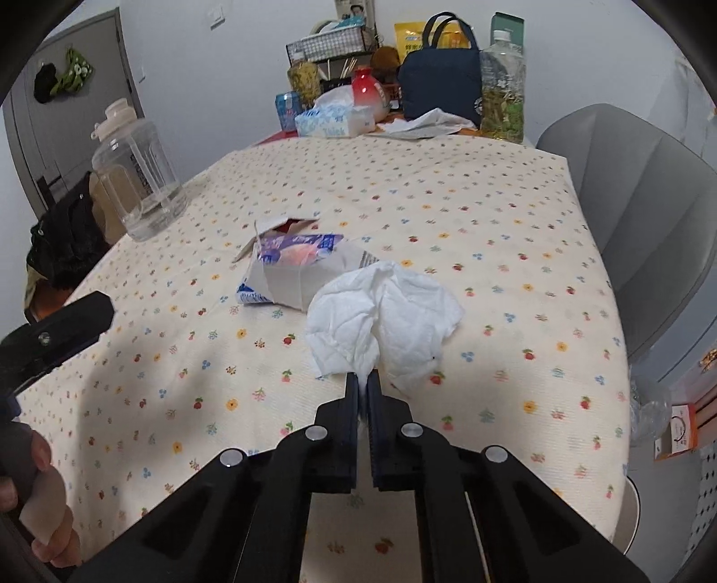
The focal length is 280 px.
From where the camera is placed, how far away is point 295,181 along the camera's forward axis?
32.6 centimetres

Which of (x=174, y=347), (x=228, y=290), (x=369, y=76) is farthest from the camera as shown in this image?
(x=369, y=76)

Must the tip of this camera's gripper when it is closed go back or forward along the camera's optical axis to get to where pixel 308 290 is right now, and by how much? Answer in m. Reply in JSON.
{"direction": "forward", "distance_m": 0.037}

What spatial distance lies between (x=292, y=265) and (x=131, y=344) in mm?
168

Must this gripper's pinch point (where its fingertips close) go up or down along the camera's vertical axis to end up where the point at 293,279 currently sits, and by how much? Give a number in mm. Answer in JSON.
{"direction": "up", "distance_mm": 54}

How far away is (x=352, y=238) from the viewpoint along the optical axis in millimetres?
222

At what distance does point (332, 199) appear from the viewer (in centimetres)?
27.1

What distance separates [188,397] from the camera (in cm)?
14.4

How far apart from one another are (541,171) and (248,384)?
432 millimetres

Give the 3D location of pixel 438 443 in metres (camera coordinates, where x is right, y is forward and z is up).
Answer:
(0.023, 0.069, -0.038)

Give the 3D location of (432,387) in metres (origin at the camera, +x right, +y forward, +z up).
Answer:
(0.038, 0.133, -0.041)

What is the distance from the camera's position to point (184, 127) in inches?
39.42

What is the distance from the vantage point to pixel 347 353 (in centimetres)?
12.0

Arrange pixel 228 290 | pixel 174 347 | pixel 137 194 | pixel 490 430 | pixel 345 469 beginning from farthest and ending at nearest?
pixel 137 194
pixel 228 290
pixel 174 347
pixel 490 430
pixel 345 469

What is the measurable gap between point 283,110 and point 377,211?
1.747ft

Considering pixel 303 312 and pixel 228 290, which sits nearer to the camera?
pixel 303 312

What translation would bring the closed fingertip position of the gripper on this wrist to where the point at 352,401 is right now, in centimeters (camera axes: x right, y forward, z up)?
(-0.3, -3.4, 0.3)

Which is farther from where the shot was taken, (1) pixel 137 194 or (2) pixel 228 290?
(1) pixel 137 194

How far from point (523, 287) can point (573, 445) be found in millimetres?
110

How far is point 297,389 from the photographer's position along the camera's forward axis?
142mm

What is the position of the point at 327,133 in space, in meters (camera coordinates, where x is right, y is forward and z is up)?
(-0.058, 0.441, 0.325)

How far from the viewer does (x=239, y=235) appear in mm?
258

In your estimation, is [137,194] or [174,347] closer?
[174,347]

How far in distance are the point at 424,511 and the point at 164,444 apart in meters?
0.158

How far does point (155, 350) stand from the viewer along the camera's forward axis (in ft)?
0.565

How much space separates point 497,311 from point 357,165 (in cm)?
27.9

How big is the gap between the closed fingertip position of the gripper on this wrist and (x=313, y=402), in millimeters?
28
